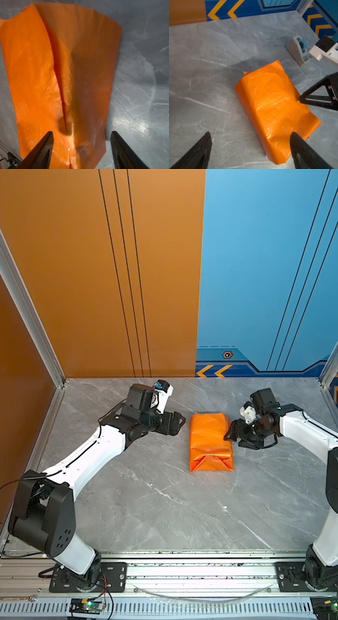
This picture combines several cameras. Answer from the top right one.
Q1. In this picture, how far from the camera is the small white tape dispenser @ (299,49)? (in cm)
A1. 40.3

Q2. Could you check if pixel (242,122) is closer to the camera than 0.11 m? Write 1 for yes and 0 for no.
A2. 0

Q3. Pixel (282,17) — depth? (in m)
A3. 0.524

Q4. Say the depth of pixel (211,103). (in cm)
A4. 26.6

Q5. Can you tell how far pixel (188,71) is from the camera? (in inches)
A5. 10.9

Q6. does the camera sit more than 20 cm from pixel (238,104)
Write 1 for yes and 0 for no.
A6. 1

